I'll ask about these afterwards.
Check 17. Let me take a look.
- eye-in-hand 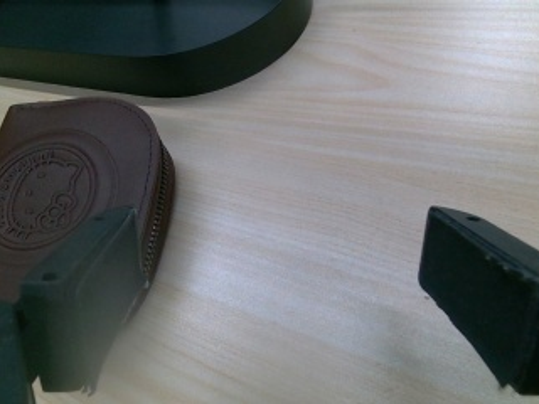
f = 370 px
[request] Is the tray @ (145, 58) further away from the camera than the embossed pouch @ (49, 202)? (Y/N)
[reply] Y
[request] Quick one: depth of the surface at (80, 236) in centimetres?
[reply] 7.9 cm.
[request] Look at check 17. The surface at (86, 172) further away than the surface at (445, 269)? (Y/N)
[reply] Y
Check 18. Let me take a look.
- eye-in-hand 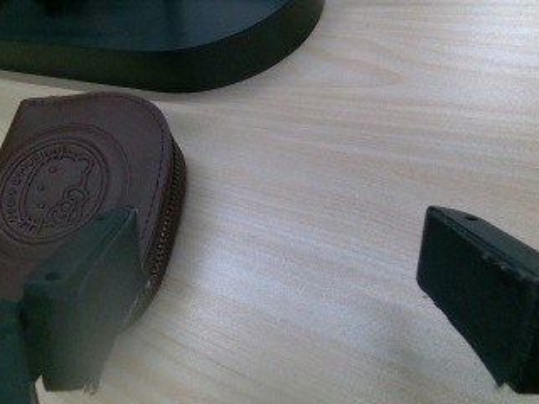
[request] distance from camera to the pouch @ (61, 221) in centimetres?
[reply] The pouch @ (61, 221) sits about 13.8 cm away.
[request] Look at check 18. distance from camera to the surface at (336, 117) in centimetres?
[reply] Looks like 18.3 cm.
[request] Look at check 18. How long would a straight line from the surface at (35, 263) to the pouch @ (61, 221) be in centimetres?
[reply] Close to 1.8 cm.
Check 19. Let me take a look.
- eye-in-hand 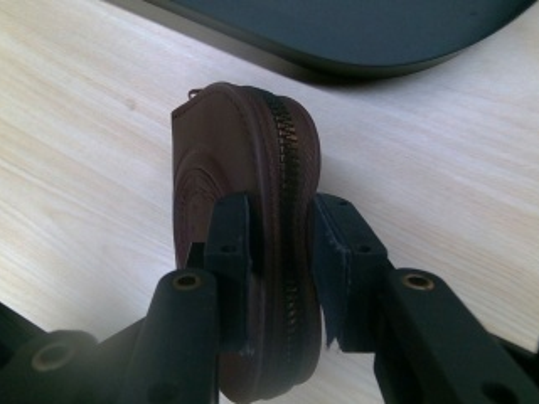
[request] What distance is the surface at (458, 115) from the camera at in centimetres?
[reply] I'd estimate 16.7 cm.
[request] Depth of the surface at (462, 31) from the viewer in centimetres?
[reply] About 16.1 cm.
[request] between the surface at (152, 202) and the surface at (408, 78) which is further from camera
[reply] That would be the surface at (152, 202).
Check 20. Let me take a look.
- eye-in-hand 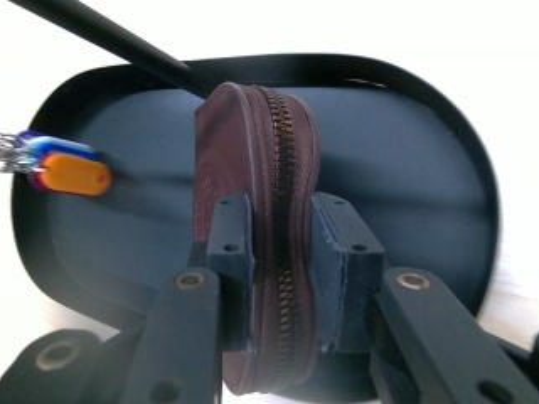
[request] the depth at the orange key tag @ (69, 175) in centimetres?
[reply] I'd say 21.8 cm.
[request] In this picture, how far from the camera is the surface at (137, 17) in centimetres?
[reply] The camera is 25.6 cm from the surface at (137, 17).
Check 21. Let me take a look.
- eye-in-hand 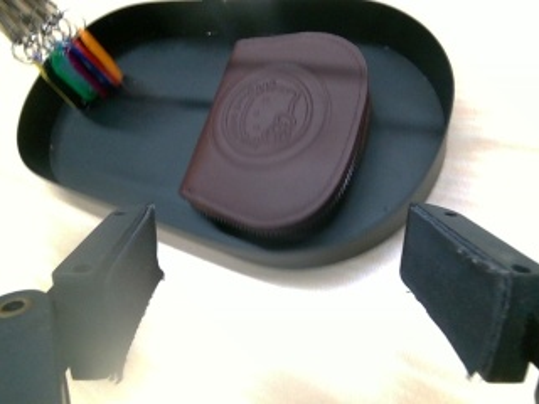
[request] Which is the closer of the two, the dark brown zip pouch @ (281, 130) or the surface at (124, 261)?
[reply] The surface at (124, 261), I think.
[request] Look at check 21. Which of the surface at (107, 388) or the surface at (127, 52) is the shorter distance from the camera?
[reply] Going with the surface at (107, 388).
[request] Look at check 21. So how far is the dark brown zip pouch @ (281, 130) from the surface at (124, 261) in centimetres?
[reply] About 12.2 cm apart.
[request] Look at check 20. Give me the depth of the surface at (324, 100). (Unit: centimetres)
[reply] It's 19.0 cm away.
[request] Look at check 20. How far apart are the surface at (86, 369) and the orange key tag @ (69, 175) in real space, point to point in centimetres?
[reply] About 19.5 cm apart.
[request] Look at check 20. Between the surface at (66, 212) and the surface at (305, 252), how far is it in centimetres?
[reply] Around 22.9 cm.
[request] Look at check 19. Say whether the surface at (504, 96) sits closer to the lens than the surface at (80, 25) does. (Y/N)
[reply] Y
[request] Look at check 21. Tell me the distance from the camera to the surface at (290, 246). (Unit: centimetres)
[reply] Somewhere near 18.4 cm.
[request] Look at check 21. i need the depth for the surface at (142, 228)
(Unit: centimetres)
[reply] It's 8.8 cm away.
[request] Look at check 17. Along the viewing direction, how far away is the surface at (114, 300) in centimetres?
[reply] It's about 8.0 cm away.
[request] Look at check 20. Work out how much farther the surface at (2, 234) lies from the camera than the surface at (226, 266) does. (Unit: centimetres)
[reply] Depth difference is 22.1 cm.
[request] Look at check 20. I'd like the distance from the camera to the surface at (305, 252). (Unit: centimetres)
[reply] The camera is 10.5 cm from the surface at (305, 252).
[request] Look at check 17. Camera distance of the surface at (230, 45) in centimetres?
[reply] Its depth is about 18.7 cm.
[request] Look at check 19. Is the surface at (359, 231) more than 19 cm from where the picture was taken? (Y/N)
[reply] N
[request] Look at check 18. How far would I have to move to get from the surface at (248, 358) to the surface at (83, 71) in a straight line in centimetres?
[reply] Around 19.5 cm.
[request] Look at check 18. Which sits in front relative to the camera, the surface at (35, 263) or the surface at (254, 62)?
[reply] The surface at (35, 263) is closer.
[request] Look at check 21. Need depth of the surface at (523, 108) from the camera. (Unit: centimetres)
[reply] 17.9 cm, roughly.
